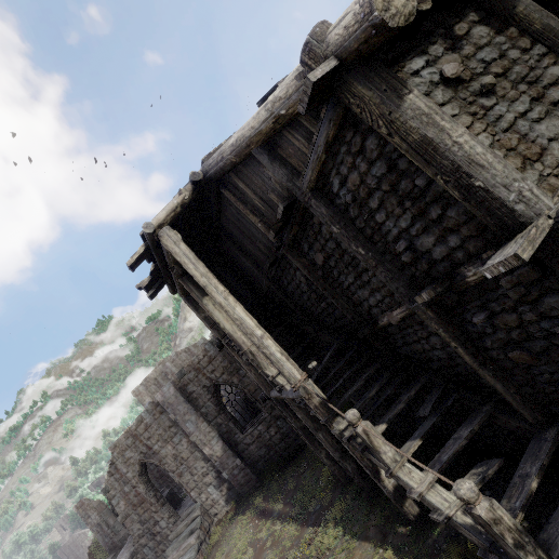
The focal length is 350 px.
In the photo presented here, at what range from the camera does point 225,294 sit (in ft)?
27.2

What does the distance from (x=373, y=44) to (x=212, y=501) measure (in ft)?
70.4

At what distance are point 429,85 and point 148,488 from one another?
22922 mm

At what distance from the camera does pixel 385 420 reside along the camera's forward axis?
694 centimetres

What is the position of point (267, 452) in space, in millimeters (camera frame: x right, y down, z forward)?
(-677, 9416, 18188)

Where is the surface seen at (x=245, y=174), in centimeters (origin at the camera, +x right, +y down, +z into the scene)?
(-80, -239, 812)

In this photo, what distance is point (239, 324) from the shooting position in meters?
8.15

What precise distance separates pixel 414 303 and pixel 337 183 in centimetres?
242

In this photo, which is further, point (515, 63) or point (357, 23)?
point (515, 63)

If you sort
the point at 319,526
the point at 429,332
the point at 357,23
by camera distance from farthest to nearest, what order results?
the point at 319,526, the point at 429,332, the point at 357,23

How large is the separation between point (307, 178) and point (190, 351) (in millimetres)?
36970

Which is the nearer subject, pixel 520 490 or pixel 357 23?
pixel 357 23

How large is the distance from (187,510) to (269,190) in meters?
19.7

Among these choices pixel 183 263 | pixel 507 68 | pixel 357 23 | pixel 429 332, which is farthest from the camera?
pixel 183 263

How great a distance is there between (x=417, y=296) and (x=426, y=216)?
1.19 metres

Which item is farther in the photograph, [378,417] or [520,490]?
[378,417]

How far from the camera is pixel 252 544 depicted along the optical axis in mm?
14091

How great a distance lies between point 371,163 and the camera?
5.10 meters

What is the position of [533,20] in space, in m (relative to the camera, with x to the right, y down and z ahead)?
(3.34, -3.41, 5.02)

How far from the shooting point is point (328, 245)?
7432 mm

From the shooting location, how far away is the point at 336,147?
543 centimetres

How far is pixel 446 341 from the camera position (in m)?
6.04

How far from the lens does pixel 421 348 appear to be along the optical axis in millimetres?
7143
